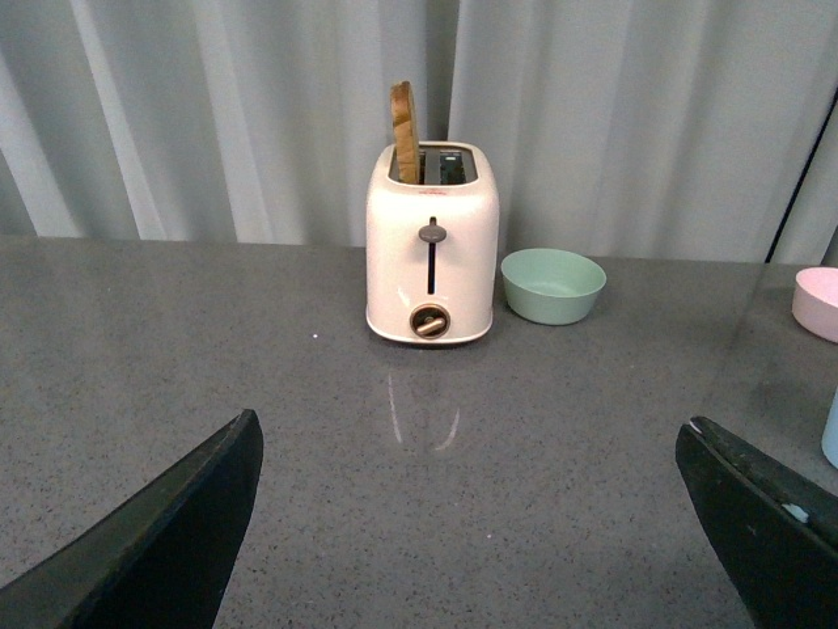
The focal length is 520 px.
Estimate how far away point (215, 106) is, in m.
0.66
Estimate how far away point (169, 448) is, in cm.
42.4
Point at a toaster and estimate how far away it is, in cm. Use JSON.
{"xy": [432, 229], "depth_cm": 45.3}
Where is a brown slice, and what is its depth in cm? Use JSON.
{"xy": [402, 110], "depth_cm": 49.1}
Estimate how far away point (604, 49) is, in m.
0.60
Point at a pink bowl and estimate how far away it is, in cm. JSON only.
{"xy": [816, 294], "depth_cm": 62.3}
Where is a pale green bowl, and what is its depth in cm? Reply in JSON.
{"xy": [554, 285], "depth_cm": 66.6}
